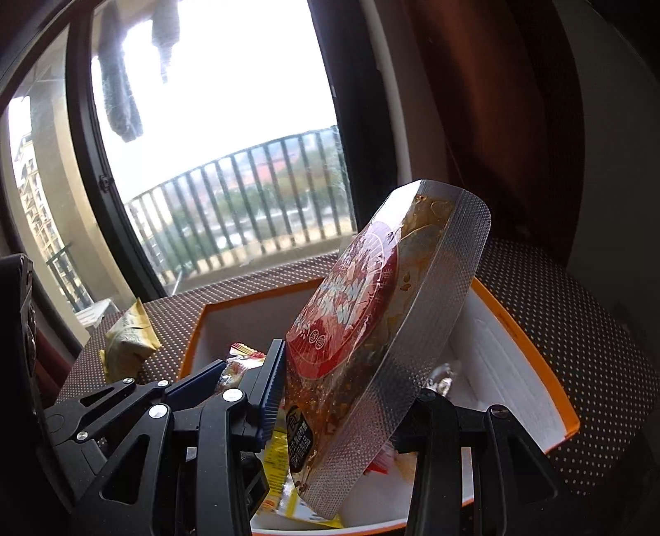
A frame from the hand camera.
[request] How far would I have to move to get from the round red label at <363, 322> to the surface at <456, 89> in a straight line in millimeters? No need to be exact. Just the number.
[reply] 477
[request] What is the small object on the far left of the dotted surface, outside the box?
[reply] A crumpled yellowish packet
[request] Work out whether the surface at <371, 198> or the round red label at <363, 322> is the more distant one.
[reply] surface at <371, 198>
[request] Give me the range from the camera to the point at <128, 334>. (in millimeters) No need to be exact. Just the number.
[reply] 306
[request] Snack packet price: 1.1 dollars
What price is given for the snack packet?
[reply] 1.1 dollars
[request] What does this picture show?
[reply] A robotic-style gripper is holding a plastic package over an open box of packets near a bright window.
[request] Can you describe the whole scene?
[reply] A black gripper holds a shiny snack-like package with a red label above a white box with an orange rim. The box holds other packets and sits on a dark surface with a pattern of light dots. Behind it, a large window looks out onto a balcony with a railing.
